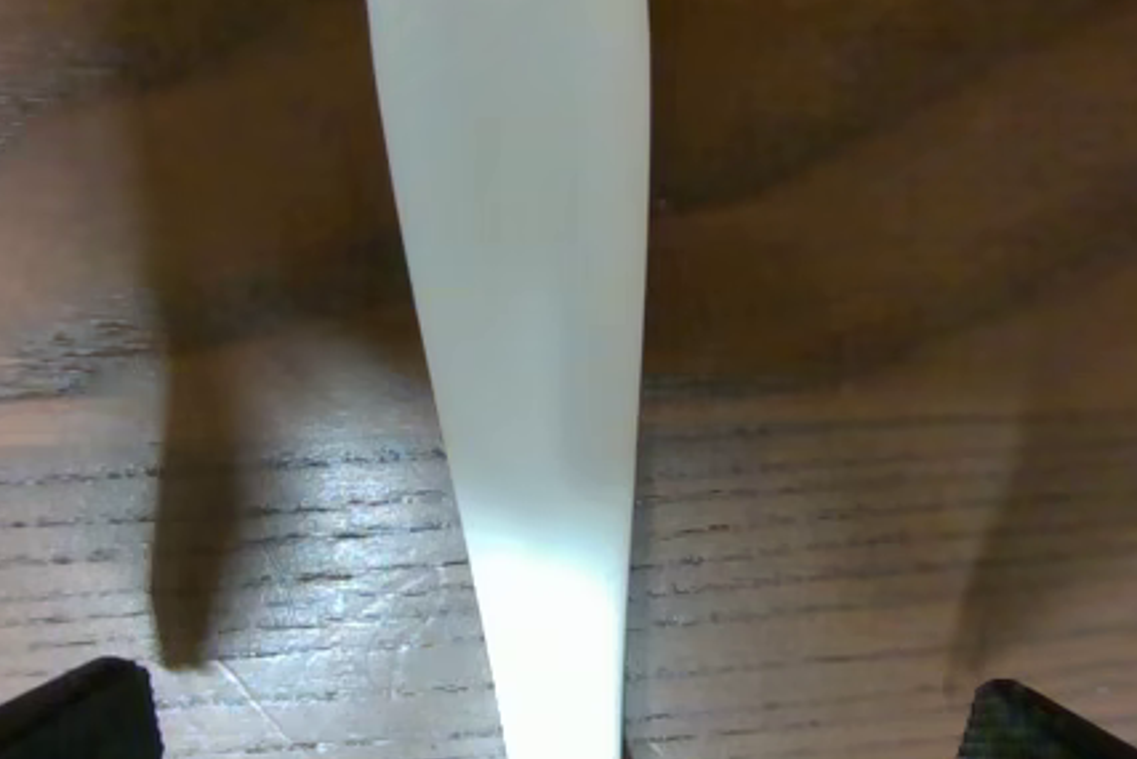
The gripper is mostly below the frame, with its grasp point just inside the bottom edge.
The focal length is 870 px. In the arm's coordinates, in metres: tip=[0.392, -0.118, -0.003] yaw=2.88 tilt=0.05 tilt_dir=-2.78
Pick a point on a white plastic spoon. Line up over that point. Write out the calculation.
White plastic spoon: at (509, 25)
Where the gripper would land: (548, 702)
Error right in the picture ≈ -0.004 m
Error up in the picture ≈ 0.071 m
Picture right, in the arm's axes = (cos(yaw), sin(yaw)) = (cos(2.88), sin(2.88)) = (-0.966, 0.259)
Picture up, in the arm's axes = (-sin(yaw), cos(yaw)) = (-0.259, -0.966)
Move = error right × picture right + error up × picture up = -0.004 × (-0.966, 0.259) + 0.071 × (-0.259, -0.966) = (-0.015, -0.070) m
Target = tip + move = (0.392, -0.118) + (-0.015, -0.070) = (0.377, -0.188) m
Length of the move = √((-0.015)² + (-0.070)²) = 0.072 m
Lined up before moving (within 0.02 m)? 0.072 ≥ 0.02, so no
